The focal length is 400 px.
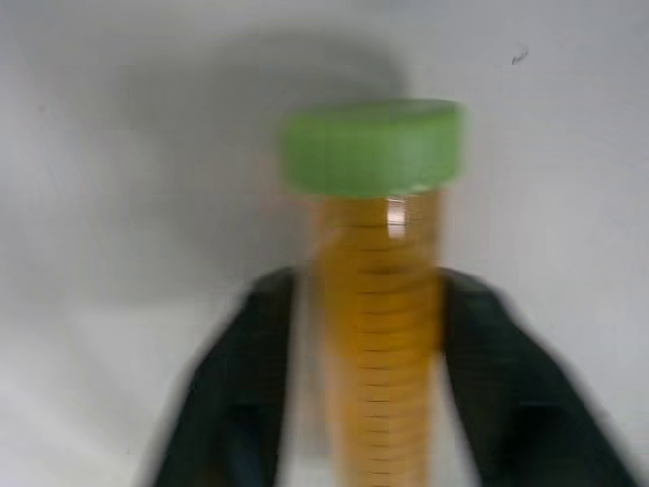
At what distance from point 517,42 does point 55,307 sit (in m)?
0.137

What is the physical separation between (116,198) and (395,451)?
0.095m

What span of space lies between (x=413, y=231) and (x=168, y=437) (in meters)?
0.056

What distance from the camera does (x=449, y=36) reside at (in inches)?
3.23

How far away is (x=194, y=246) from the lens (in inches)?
4.03

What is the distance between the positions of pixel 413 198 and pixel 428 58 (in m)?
0.031

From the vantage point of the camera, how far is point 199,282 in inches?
4.16

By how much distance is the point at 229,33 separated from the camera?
83 mm

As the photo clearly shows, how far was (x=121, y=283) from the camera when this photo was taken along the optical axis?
110mm

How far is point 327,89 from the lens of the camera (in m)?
0.086

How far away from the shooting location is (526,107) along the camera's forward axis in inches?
3.42

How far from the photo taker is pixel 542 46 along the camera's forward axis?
0.083 metres

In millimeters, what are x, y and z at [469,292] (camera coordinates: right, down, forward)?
(30, 9, 81)

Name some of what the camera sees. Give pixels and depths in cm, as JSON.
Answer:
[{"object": "yellow tube", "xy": [380, 336], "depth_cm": 8.5}]

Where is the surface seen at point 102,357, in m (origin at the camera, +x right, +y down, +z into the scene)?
(-0.066, 0.034, 0.121)
